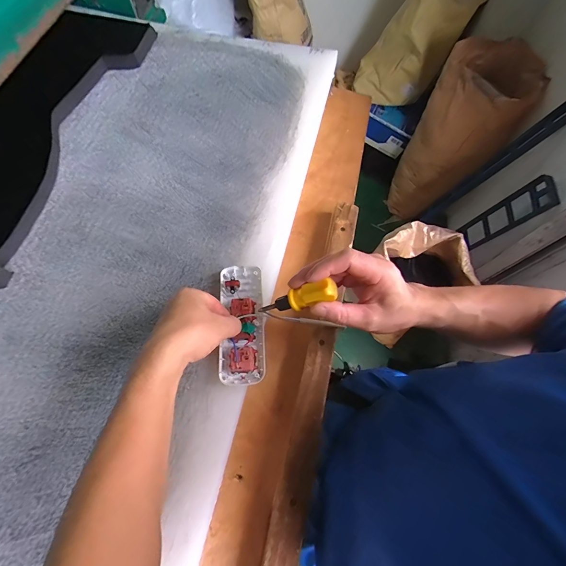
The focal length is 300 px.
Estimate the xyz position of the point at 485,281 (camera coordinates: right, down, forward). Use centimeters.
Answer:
(76.8, -0.6, 113.5)

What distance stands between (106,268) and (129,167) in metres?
0.19

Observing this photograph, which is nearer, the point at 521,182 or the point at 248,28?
the point at 521,182

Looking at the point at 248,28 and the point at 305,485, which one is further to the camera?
the point at 248,28

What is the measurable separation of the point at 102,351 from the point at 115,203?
23.9 centimetres

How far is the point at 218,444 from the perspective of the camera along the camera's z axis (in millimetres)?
369

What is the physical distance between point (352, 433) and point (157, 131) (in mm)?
593

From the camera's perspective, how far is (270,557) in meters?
0.34

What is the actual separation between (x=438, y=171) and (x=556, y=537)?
1.60 meters

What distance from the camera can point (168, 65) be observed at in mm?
610

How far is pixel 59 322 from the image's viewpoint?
1.389 ft

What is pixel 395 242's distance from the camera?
1074mm

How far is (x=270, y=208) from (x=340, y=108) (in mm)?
342

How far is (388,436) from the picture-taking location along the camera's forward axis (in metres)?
0.30

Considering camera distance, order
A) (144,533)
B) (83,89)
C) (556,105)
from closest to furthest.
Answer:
(144,533), (83,89), (556,105)

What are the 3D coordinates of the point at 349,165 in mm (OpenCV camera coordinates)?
(134, -236, 598)

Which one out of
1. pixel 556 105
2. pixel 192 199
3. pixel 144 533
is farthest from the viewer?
pixel 556 105

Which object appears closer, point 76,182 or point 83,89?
point 76,182

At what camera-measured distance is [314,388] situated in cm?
40.3

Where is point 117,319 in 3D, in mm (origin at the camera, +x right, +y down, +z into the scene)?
(-230, 51, 424)

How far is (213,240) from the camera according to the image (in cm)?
47.0

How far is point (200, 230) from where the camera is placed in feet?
1.56

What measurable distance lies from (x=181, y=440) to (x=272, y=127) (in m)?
0.52
